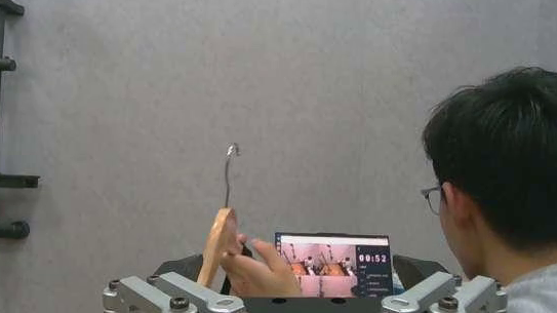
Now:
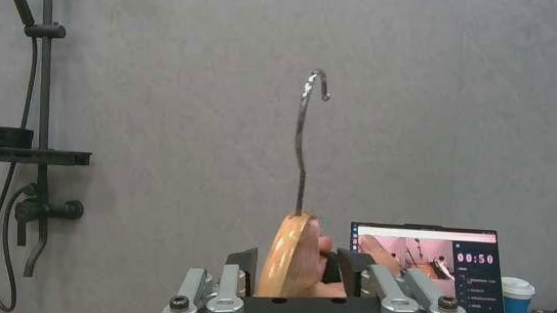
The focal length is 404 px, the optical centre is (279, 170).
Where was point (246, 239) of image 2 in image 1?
[185, 251]
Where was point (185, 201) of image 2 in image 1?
[129, 219]
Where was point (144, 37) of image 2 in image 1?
[92, 73]
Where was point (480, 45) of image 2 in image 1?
[376, 89]
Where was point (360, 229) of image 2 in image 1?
[283, 238]
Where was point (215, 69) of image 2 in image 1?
[158, 103]
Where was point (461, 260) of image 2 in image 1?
[362, 260]
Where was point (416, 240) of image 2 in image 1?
[328, 245]
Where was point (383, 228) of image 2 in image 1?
[301, 236]
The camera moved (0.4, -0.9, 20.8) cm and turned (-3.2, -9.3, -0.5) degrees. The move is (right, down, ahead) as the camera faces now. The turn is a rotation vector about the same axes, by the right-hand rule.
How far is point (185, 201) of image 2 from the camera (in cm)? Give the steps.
Same point in image 1: (129, 219)
Lens distortion: small
With the camera's turn undone = (129, 219) rotated by (3.2, 9.3, 0.5) degrees = (200, 194)
Parallax in x = 200 - 185 = 15 px
Pixels from centre = 200 - 279 = -79 px
Depth = (focal length · move right - pixels from centre · move ahead) / parallax = (404 · 0.4 - (-79) · 20.8) / 15 = (161.6 - (-1643.2)) / 15 = 1804.8 / 15 = 120.3 cm
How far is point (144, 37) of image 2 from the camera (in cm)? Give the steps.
Same point in image 1: (92, 73)
Lens distortion: small
With the camera's turn undone = (92, 73) rotated by (3.2, 9.3, 0.5) degrees = (165, 54)
Parallax in x = 165 - 144 = 21 px
Pixels from centre = 165 - 279 = -114 px
Depth = (focal length · move right - pixels from centre · move ahead) / parallax = (404 · 0.4 - (-114) · 20.8) / 21 = (161.6 - (-2371.2)) / 21 = 2532.8 / 21 = 120.6 cm
